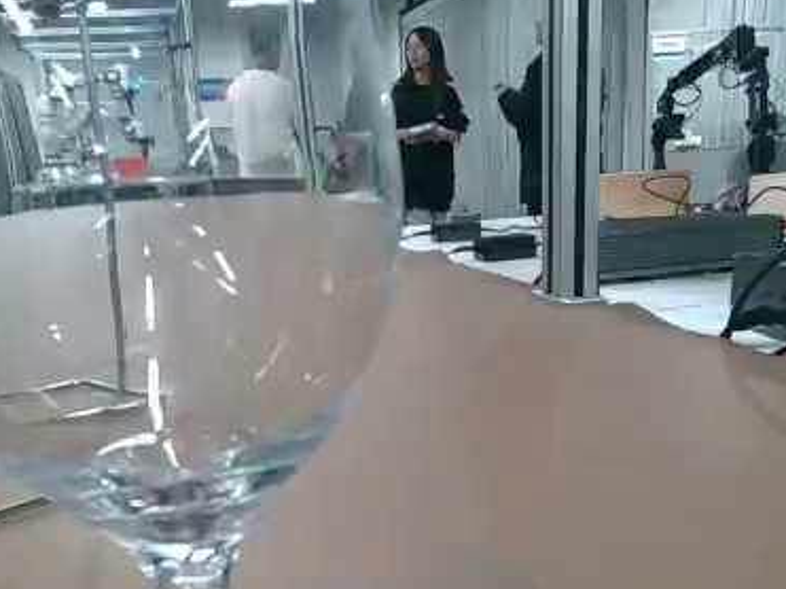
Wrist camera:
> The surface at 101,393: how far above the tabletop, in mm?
124 mm.
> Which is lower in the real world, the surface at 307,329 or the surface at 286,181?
The surface at 307,329.
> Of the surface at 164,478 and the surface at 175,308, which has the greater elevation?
The surface at 175,308.
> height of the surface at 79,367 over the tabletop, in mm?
128 mm.
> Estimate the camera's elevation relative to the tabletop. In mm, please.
151 mm.
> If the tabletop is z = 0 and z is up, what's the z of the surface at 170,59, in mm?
164 mm.
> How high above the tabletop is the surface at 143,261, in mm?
140 mm.
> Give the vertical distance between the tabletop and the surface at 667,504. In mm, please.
0 mm.
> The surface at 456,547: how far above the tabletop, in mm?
0 mm.
